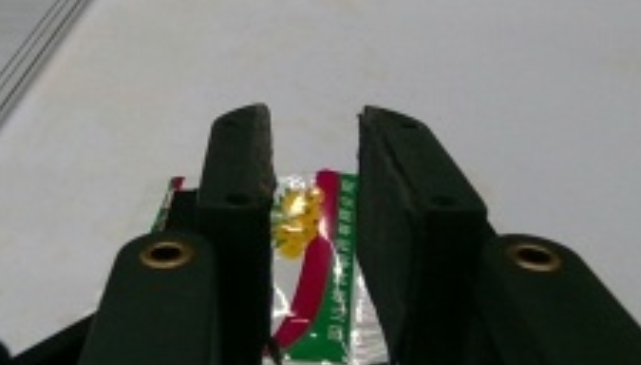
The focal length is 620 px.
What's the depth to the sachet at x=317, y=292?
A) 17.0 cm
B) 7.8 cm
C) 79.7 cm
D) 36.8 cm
A) 17.0 cm
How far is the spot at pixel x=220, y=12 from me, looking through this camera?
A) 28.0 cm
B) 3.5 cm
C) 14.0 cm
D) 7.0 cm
A) 28.0 cm
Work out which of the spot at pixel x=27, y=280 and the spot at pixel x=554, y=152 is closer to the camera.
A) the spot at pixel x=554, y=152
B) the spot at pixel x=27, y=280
B) the spot at pixel x=27, y=280
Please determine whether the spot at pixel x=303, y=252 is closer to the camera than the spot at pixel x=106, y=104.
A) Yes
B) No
A) Yes
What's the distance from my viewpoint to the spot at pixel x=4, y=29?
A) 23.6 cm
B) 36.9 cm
A) 23.6 cm
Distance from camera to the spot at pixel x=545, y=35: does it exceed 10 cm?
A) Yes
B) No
A) Yes
